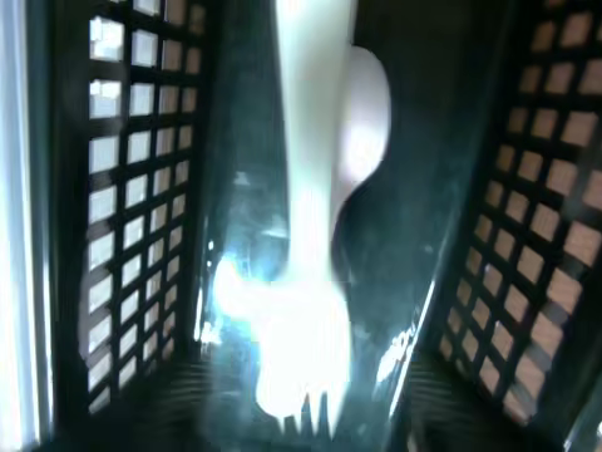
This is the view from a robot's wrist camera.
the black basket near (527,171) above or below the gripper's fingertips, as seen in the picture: above
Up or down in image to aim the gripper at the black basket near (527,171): up
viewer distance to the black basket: 12.6 cm
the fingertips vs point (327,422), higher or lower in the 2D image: higher
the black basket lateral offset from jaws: 6.8 cm right
